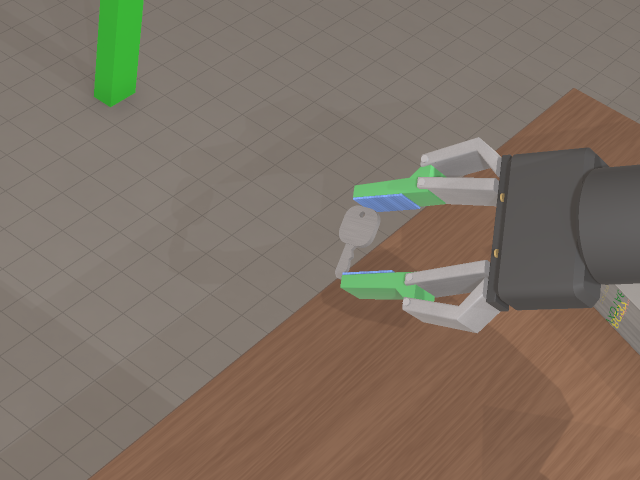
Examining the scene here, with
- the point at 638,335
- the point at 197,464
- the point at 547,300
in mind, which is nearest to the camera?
the point at 547,300

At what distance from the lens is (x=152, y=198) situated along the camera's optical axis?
216.7cm

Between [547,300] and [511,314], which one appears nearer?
[547,300]

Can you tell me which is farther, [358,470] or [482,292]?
[358,470]

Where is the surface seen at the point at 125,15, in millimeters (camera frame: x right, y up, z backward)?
(-284, 327, -2202)

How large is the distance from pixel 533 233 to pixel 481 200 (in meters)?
0.06

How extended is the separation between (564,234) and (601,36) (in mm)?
1896

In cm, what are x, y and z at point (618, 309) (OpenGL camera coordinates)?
(23.9, -5.6, -121.1)

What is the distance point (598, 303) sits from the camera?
48.47 inches

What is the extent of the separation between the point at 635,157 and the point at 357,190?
0.54 m

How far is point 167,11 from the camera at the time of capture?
8.247 feet

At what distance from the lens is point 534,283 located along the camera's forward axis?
83.5 cm

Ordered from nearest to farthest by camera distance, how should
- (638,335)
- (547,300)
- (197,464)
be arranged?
1. (547,300)
2. (197,464)
3. (638,335)

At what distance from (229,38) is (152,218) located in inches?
18.46

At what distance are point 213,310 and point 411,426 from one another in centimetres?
93.3

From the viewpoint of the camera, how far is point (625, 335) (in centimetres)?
121.3

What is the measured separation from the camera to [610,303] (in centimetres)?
121.8

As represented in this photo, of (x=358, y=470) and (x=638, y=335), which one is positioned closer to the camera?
(x=358, y=470)

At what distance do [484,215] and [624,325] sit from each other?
0.16 m

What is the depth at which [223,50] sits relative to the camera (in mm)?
2457

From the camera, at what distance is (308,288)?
6.825 feet

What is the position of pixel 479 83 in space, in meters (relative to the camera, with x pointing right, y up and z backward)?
(0.264, 0.259, -2.500)

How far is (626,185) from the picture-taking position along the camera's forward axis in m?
0.81
